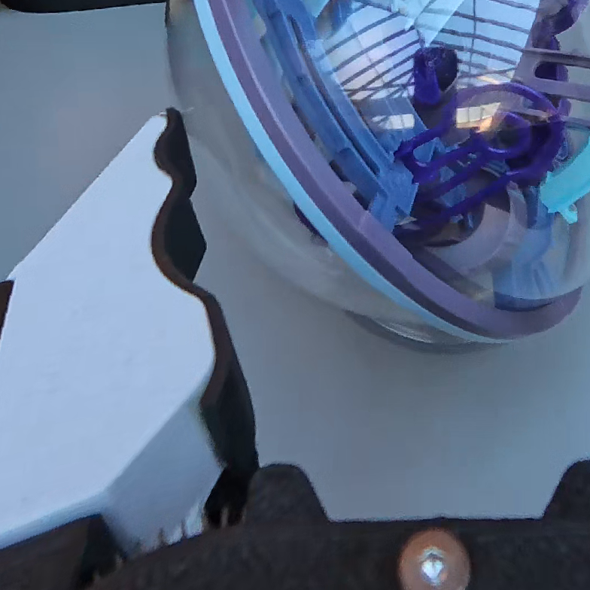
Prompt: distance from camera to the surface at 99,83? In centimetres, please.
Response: 35.7

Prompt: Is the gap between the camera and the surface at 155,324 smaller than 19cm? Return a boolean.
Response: True

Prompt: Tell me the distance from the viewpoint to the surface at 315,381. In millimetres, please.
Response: 237

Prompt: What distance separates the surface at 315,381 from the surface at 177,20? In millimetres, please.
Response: 142

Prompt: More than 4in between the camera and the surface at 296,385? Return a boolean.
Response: True

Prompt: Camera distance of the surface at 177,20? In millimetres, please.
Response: 134

